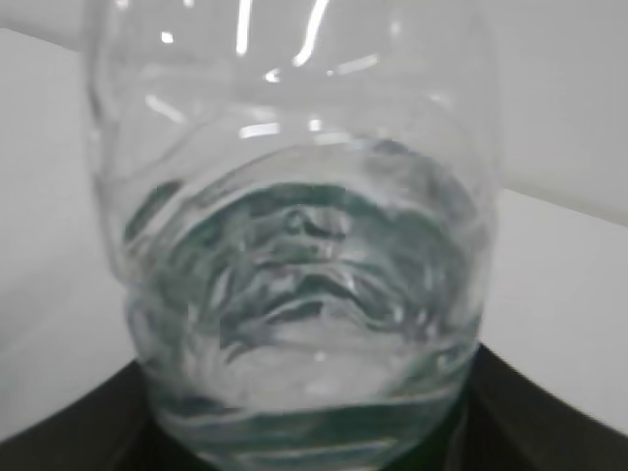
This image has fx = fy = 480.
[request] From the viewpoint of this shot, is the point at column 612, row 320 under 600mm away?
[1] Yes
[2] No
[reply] [1]
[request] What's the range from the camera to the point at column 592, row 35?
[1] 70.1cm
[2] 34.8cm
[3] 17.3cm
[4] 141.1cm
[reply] [2]
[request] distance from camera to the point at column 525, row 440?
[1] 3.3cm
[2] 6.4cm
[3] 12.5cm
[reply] [2]
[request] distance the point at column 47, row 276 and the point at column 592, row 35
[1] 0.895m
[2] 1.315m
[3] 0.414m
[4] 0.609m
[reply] [3]
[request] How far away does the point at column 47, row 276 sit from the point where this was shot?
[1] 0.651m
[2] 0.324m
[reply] [2]
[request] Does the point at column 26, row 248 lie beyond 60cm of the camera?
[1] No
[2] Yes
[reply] [1]
